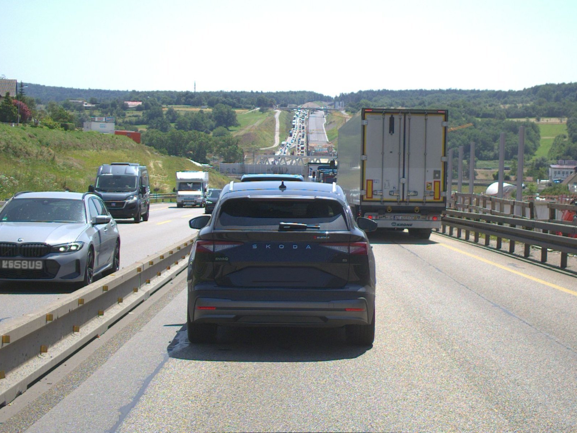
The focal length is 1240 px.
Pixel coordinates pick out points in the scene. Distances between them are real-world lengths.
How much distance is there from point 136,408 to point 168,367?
6.44 ft

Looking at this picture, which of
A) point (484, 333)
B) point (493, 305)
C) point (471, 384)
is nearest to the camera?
point (471, 384)

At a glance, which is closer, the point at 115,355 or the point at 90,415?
the point at 90,415

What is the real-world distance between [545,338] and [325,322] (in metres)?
3.33

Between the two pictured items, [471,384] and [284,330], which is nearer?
[471,384]

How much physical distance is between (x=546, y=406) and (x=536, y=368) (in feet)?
6.90

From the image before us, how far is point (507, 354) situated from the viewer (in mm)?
11873

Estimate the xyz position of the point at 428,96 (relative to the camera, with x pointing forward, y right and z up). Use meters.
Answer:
(36.71, 4.15, 3.55)

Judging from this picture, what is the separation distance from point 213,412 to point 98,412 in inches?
31.2

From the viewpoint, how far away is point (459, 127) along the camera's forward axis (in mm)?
36742

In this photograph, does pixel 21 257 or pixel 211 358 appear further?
pixel 21 257

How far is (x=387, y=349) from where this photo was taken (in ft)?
39.5

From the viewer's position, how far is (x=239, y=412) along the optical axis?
334 inches

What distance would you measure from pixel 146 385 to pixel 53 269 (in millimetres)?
9346

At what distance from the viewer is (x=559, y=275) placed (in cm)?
2331

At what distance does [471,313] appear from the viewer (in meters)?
15.8

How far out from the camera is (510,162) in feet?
196

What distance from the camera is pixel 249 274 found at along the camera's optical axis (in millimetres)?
10958

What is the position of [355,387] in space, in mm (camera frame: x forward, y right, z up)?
(9690, 523, -1332)

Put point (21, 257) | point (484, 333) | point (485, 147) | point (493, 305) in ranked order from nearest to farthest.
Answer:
point (484, 333) → point (493, 305) → point (21, 257) → point (485, 147)

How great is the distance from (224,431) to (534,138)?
48477 millimetres

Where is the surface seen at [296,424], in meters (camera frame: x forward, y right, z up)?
(8.14, 0.05, -1.36)

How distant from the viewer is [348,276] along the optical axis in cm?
1100
